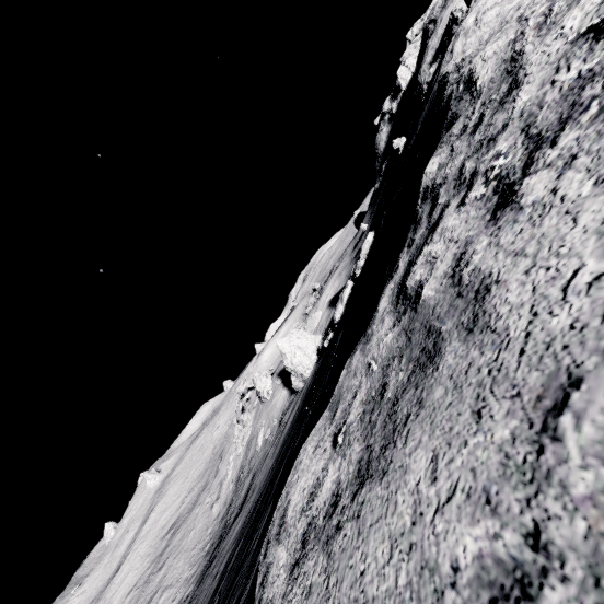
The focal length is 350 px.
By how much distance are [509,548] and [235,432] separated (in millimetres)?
33394

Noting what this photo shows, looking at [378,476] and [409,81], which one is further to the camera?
[409,81]

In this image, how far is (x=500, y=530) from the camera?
1255 mm

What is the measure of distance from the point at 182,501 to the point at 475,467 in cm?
4939

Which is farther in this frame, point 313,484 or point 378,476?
point 313,484

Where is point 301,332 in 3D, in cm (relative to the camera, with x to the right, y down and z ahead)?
(-6, 189, 2188)

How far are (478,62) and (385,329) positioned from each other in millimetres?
2942

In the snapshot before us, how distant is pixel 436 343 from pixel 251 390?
122 ft

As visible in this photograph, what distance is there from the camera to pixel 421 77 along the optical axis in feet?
69.4

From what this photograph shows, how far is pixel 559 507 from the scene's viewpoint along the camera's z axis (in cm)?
113

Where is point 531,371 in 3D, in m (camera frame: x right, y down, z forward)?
(0.93, 0.28, 1.46)

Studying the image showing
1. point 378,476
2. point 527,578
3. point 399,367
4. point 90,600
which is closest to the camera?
point 527,578

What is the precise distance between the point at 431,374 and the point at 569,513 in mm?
1093

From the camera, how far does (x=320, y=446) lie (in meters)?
3.36

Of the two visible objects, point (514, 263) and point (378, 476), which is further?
point (378, 476)

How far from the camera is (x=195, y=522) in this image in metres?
31.1

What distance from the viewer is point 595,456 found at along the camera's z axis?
3.60ft

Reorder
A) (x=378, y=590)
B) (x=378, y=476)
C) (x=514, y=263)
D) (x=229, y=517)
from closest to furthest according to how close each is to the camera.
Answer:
(x=378, y=590) < (x=514, y=263) < (x=378, y=476) < (x=229, y=517)

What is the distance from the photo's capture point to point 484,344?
1824mm

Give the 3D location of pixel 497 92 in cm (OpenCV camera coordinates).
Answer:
(174, -187, 322)

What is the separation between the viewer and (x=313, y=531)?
2650mm

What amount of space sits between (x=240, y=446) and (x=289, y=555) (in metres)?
29.0

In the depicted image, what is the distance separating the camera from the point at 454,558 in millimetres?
1356
